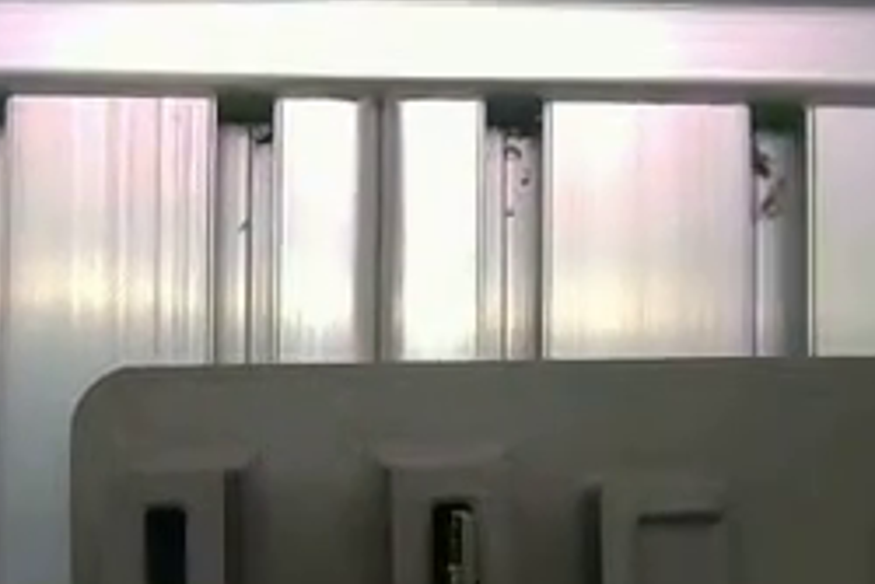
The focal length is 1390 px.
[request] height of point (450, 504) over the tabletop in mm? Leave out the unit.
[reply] 28
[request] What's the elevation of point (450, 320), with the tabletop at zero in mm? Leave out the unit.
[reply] 0
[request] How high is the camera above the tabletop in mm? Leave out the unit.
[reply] 205
